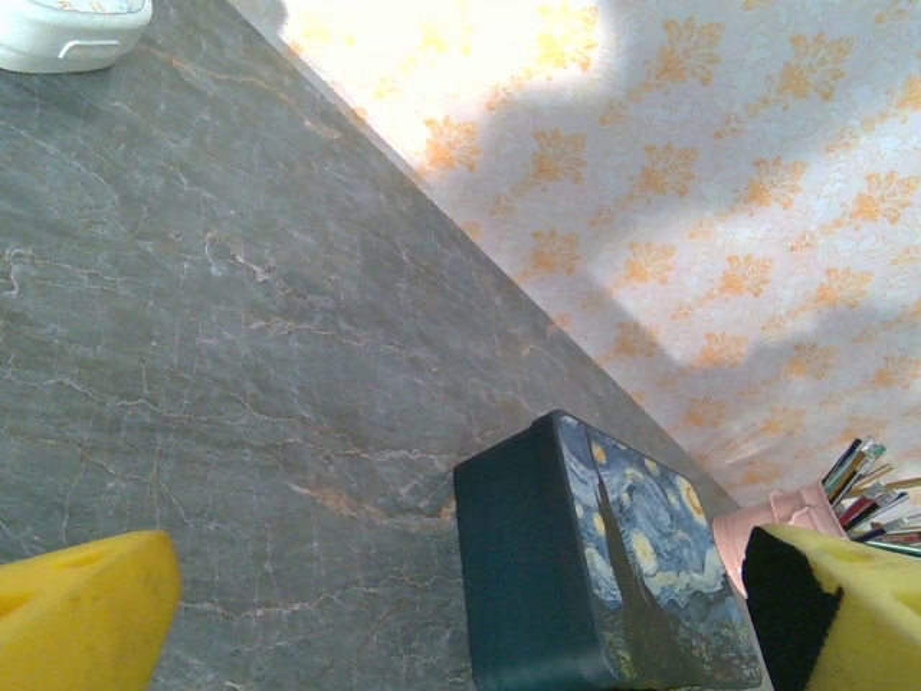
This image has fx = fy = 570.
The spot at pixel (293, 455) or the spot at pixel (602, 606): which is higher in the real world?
spot at pixel (602, 606)
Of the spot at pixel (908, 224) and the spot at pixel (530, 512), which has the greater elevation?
spot at pixel (908, 224)
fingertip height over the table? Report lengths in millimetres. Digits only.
144
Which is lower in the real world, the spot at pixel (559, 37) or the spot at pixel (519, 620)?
spot at pixel (519, 620)
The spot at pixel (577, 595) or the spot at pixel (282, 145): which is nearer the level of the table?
spot at pixel (282, 145)
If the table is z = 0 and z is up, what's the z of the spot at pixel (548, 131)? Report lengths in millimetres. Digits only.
106
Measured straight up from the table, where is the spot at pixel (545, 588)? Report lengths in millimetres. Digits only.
49
